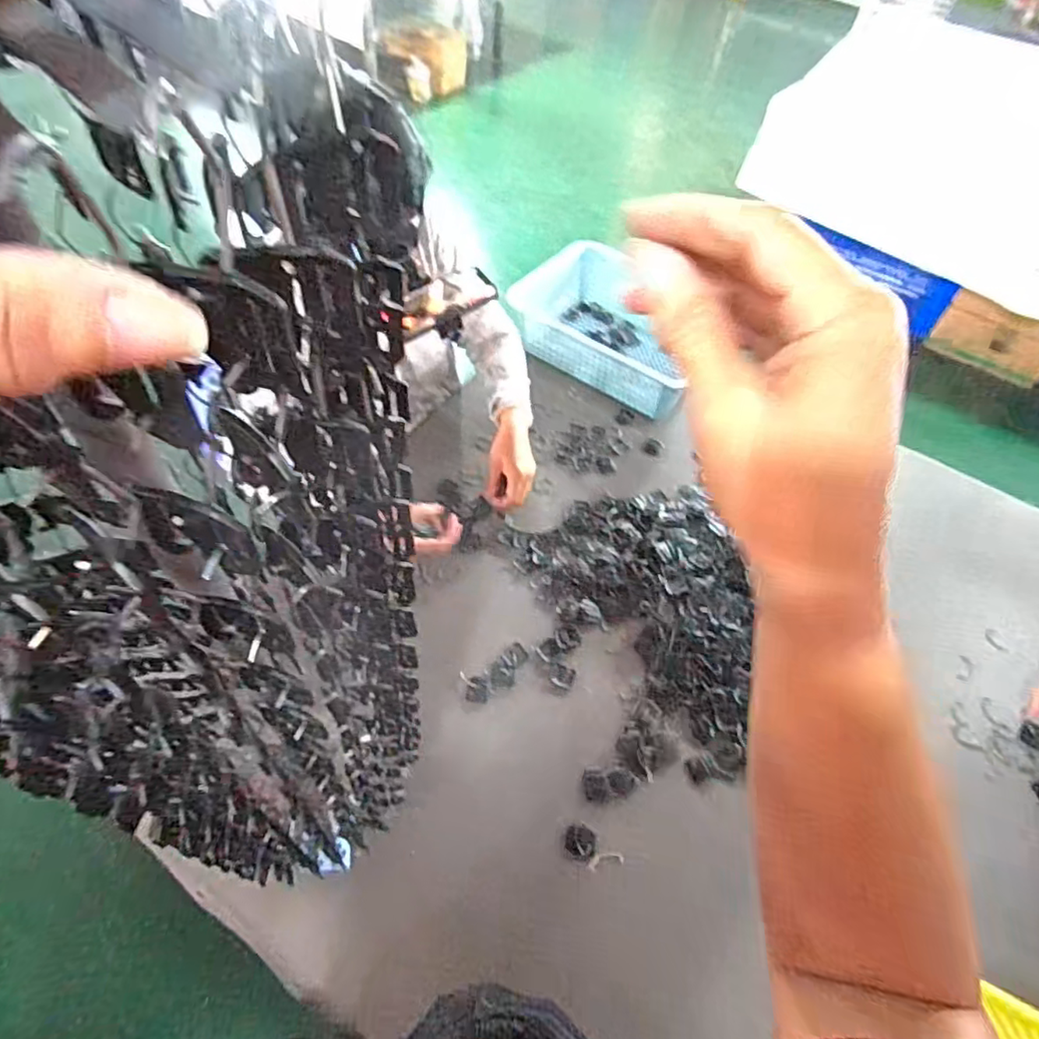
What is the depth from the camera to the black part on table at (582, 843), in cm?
70.5
